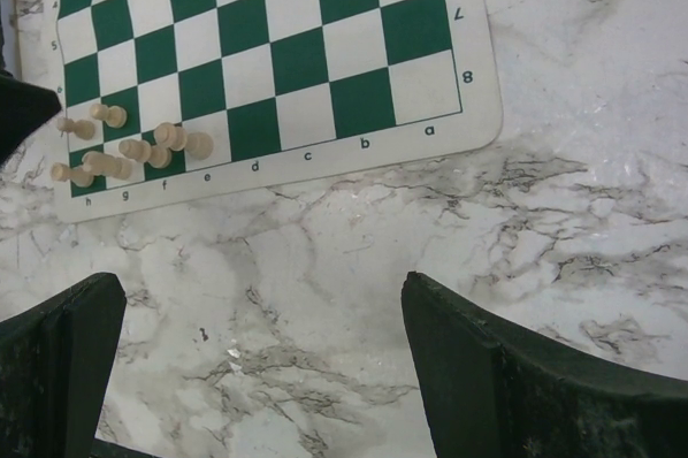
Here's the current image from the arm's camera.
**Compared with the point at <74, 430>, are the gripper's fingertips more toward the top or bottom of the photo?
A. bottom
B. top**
B

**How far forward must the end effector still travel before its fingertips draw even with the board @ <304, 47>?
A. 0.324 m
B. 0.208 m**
B

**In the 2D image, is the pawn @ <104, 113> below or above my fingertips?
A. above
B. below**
A

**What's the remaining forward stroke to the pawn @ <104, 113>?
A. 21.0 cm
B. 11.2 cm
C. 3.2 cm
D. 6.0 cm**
A

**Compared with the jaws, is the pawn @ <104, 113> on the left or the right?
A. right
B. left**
B

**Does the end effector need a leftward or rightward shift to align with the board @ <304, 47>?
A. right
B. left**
A

